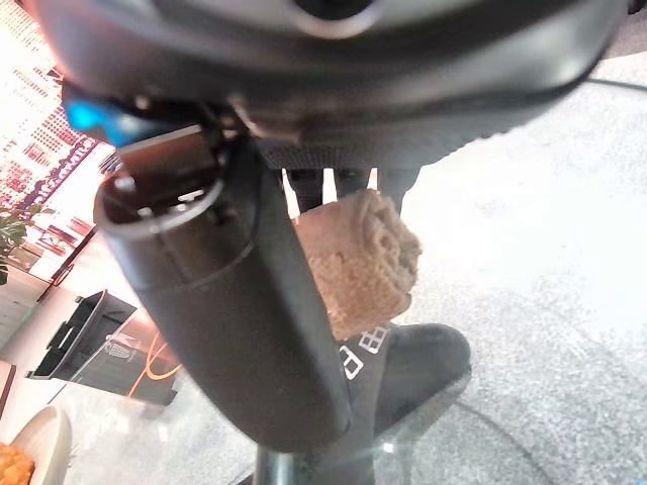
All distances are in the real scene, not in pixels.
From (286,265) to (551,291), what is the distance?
509 millimetres

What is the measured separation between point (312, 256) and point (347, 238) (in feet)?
0.050

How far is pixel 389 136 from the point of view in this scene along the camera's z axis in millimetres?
64

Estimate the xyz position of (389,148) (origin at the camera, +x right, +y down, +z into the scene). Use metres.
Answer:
(0.015, -0.023, 0.069)

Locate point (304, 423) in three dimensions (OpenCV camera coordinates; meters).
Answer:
(-0.006, 0.055, 0.097)

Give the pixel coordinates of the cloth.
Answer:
(364, 259)

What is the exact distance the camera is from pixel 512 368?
0.415m

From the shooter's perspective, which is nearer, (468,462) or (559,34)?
(559,34)

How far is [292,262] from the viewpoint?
0.083 meters

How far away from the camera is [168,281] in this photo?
6.5 centimetres

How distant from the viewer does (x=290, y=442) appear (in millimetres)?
99

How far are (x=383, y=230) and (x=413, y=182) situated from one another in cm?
2.2

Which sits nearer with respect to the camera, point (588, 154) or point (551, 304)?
point (551, 304)

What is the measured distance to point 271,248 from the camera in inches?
2.94

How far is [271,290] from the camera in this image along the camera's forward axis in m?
0.076

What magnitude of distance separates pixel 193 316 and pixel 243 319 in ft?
0.036

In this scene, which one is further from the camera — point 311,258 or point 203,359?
point 311,258

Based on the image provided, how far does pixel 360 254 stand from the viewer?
12.0 centimetres
